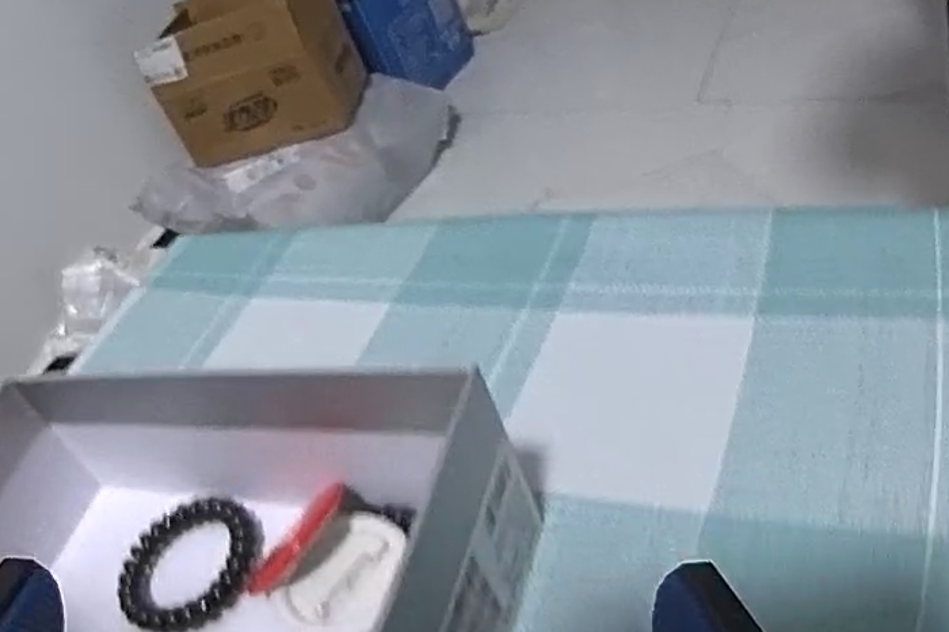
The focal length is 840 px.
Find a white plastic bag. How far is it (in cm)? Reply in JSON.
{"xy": [349, 178], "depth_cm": 112.0}
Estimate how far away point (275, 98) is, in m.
1.140
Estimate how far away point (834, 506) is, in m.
0.188
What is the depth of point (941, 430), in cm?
18.5
